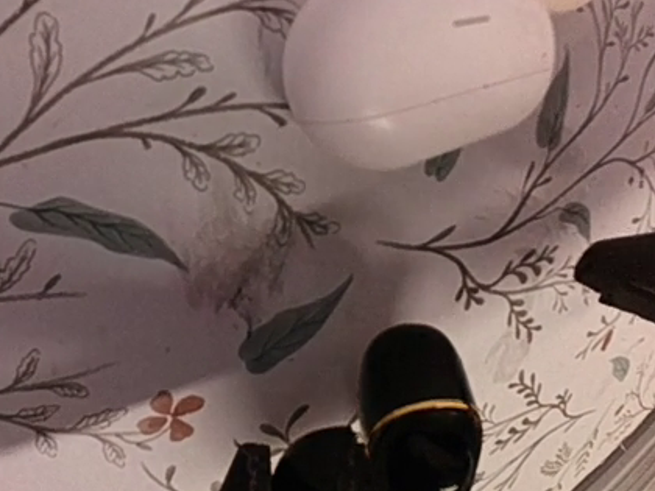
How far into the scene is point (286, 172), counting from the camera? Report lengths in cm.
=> That's 10.9 cm.
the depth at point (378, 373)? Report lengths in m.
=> 0.100 m from the camera.
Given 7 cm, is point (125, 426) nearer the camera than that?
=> no
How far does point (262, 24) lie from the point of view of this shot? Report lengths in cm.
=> 9.6 cm or so.
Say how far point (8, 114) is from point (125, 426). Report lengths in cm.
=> roughly 7.0 cm
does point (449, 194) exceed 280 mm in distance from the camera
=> no
